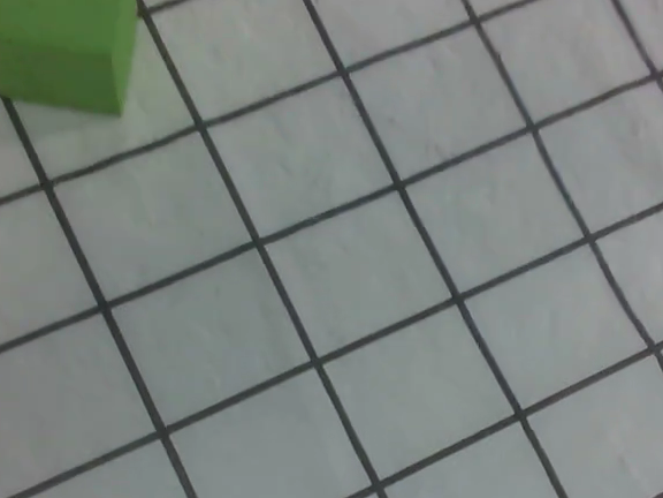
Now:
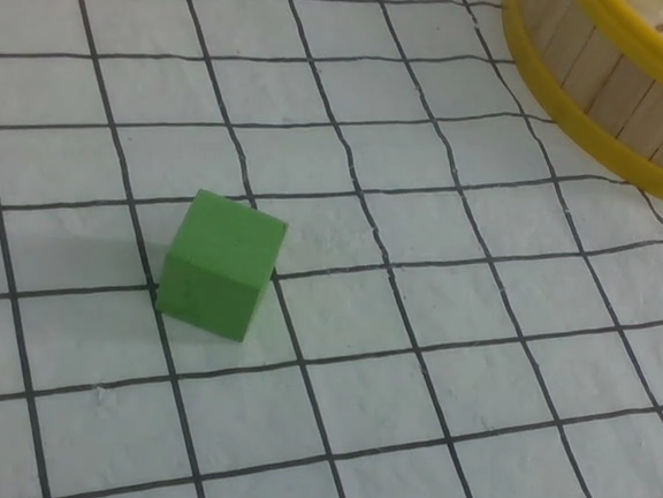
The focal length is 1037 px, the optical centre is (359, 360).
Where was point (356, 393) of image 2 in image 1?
[276, 151]
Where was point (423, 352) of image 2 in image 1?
[351, 74]
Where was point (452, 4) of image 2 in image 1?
out of view
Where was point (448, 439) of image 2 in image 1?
[398, 184]
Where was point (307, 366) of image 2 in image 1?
[209, 128]
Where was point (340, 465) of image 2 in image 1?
[271, 249]
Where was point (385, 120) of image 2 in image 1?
out of view
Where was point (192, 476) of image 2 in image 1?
[98, 305]
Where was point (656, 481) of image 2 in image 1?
[659, 173]
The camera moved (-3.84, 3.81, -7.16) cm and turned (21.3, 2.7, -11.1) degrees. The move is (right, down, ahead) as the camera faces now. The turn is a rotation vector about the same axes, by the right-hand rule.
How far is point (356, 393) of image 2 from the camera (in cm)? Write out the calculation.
Match in image 1: (276, 151)
Lens distortion: small
Without the rotation = (276, 151) rotated by (-21.3, -2.7, 11.1) degrees = (231, 522)
Parallax in y = 522 − 393 = 129 px
Pixels from centre = 522 − 360 = 162 px
Depth = (focal length × move down − pixels from centre × move ahead) ÷ parallax = (1037 × 3.81 − 162 × (-7.16)) ÷ 129 = (3950.97 − (-1159.92)) ÷ 129 = 5110.89 ÷ 129 = 39.6 cm
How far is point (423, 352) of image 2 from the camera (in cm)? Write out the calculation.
Match in image 1: (351, 74)
Lens distortion: small
Without the rotation = (351, 74) rotated by (-21.3, -2.7, 11.1) degrees = (319, 463)
Parallax in y = 463 − 352 = 111 px
Pixels from centre = 463 − 360 = 103 px
Depth = (focal length × move down − pixels from centre × move ahead) ÷ parallax = (1037 × 3.81 − 103 × (-7.16)) ÷ 111 = (3950.97 − (-737.48)) ÷ 111 = 4688.45 ÷ 111 = 42.2 cm
